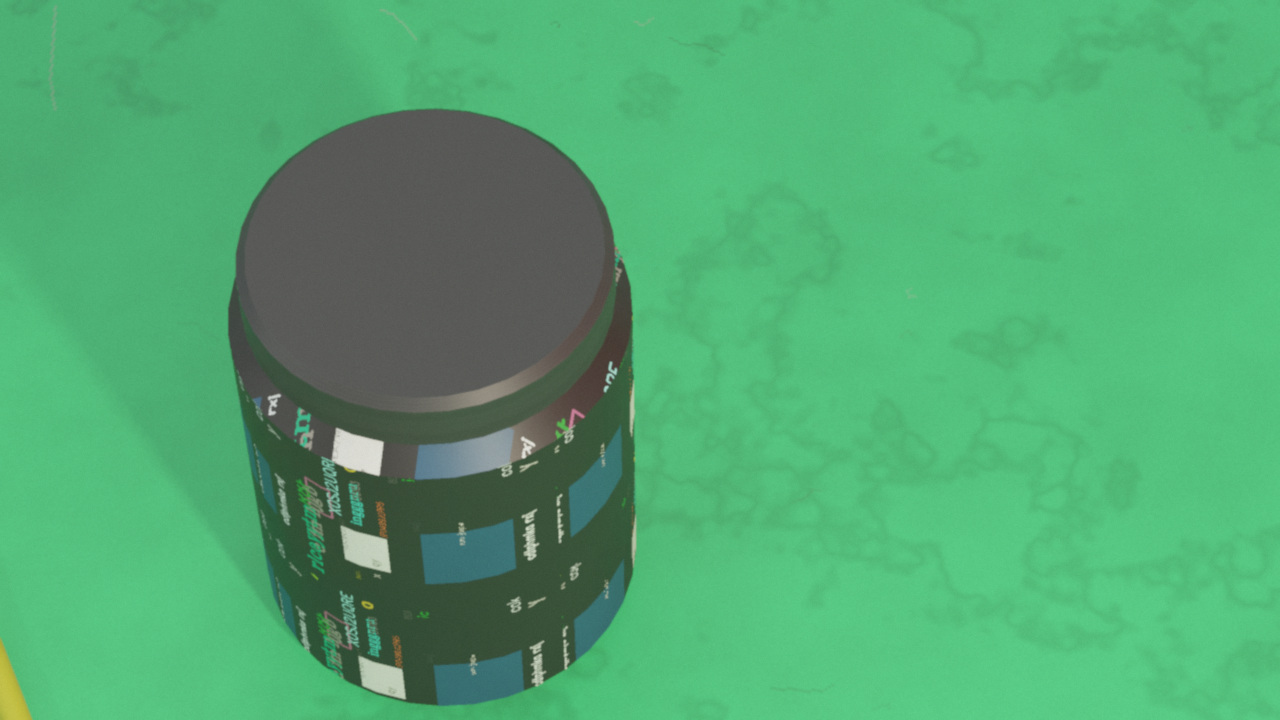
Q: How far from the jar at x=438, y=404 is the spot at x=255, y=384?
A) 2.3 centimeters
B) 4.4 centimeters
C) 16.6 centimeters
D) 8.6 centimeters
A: B
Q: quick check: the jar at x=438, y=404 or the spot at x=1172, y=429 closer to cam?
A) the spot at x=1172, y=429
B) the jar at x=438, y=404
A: B
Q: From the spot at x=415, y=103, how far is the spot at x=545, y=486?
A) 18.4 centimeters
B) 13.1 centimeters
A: A
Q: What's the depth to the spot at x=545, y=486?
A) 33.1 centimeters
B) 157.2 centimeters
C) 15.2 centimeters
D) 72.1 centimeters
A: D
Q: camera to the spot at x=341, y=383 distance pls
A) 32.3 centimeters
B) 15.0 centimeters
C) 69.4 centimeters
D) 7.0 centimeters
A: C
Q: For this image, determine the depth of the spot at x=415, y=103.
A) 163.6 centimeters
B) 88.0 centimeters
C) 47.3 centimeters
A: B
